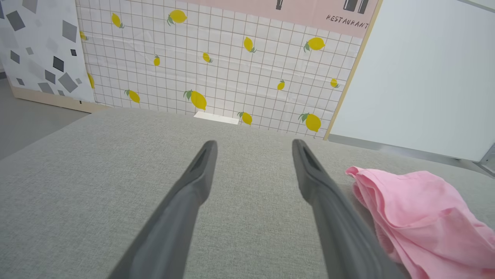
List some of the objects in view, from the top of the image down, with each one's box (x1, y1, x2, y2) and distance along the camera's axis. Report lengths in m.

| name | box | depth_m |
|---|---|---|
| white board | [331, 0, 495, 161] | 0.926 |
| white board | [194, 111, 239, 125] | 0.950 |
| pink cloth | [346, 167, 495, 279] | 0.193 |

